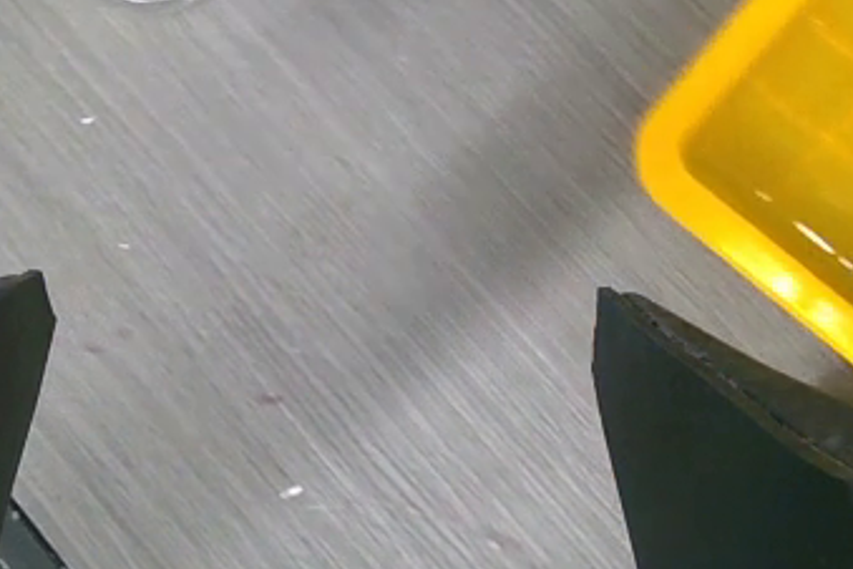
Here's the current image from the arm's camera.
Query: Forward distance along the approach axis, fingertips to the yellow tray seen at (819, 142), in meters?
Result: 0.130 meters.
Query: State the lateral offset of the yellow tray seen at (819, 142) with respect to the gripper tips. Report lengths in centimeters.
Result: Right 15.6 centimeters.
